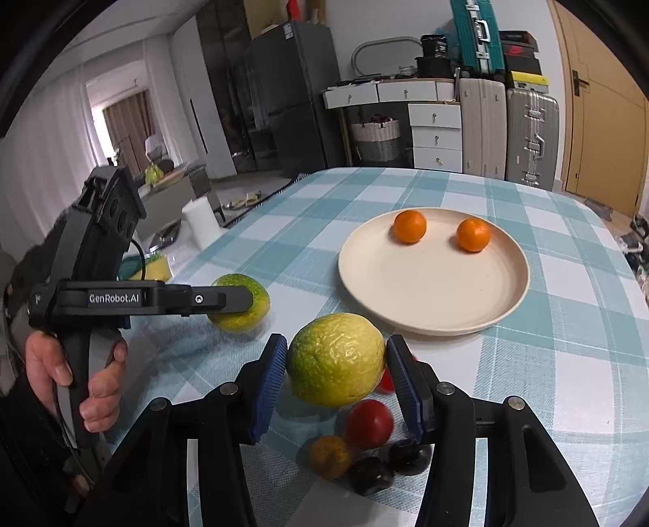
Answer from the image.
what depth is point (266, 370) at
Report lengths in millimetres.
about 87 mm
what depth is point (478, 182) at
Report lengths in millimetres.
about 388 mm
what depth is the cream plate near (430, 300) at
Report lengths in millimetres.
about 201 mm
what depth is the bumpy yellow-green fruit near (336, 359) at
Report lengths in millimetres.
about 101 mm
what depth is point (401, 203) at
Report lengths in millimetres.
about 352 mm
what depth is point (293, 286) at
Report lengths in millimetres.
about 249 mm
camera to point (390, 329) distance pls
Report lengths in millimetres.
about 192 mm
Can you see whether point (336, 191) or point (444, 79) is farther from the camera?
point (444, 79)
